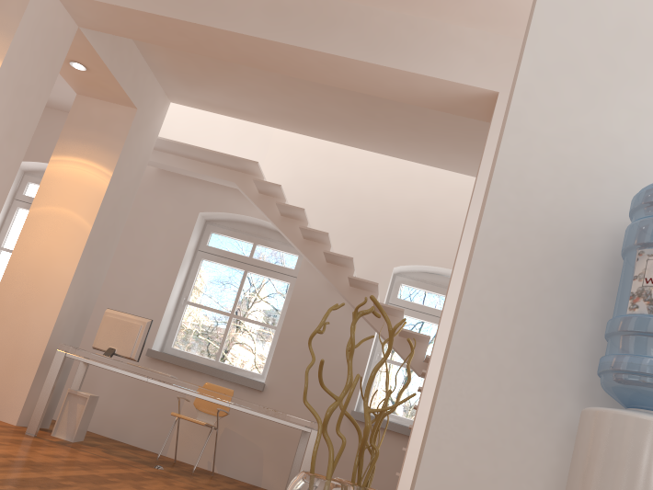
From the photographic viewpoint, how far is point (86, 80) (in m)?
7.19

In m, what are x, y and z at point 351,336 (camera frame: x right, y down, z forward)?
(0.08, 0.27, 2.47)

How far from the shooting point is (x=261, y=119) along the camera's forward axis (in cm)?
804

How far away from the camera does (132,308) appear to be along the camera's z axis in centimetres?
906

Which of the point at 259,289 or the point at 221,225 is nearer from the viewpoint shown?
the point at 221,225

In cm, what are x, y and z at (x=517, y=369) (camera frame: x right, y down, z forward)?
(53, 35, 232)

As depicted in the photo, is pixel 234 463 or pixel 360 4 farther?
pixel 234 463

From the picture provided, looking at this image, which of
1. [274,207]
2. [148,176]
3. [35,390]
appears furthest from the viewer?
[148,176]

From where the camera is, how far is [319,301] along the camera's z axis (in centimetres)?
892

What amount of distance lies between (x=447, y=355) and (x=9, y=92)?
164 inches

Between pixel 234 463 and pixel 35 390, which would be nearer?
pixel 35 390

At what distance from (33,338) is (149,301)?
2085 millimetres

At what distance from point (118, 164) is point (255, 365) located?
14.1ft

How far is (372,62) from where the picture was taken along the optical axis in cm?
527

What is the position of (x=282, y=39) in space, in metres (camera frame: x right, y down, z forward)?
(-0.29, -1.36, 5.36)

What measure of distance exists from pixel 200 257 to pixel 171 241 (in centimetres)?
44

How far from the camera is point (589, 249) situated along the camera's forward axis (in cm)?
239

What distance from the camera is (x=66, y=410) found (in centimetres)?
707

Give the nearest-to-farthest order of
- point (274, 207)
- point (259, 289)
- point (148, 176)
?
point (274, 207) < point (148, 176) < point (259, 289)

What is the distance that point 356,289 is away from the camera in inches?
325

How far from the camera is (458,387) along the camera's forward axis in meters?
2.32

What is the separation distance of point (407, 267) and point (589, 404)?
679cm

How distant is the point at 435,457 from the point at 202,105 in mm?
6365
